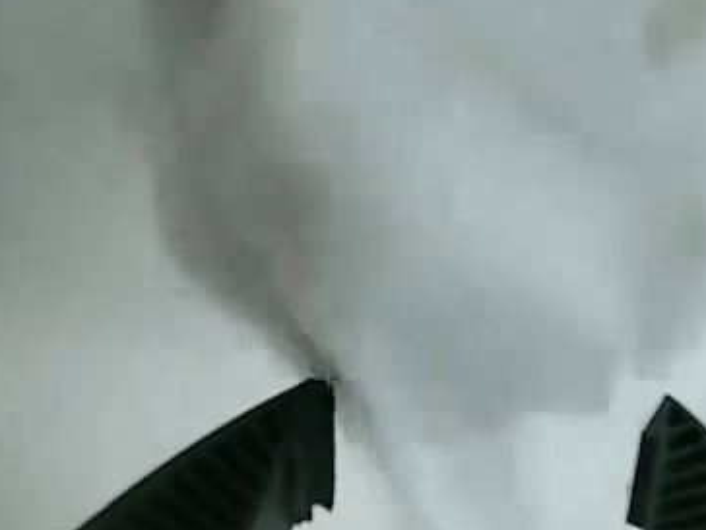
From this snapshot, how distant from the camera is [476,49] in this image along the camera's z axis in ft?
0.384

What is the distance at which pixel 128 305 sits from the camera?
0.455 ft

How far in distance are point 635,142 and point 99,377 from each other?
91 mm

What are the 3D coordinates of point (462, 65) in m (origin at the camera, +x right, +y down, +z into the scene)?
(0.015, -0.027, 0.118)

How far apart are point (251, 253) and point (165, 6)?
0.037 m

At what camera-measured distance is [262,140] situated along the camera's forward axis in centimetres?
12.5

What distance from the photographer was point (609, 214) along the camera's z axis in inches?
4.95

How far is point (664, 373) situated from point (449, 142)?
0.051 m

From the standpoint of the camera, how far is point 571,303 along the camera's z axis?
13.2 cm

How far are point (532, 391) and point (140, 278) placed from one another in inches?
2.54

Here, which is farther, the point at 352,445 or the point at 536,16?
the point at 352,445

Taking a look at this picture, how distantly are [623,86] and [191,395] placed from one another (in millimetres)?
83

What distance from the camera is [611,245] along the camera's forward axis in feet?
0.419

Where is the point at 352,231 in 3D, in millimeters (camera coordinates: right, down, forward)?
(0, -5, 131)

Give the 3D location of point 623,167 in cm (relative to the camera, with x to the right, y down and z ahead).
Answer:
(3.8, -1.4, 12.3)

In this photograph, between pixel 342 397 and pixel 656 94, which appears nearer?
pixel 656 94

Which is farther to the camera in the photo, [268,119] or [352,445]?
[352,445]

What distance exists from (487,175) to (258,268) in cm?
3.8

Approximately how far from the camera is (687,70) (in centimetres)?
11.6

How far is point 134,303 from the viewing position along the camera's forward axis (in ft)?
0.454

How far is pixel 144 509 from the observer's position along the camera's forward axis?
0.334 feet
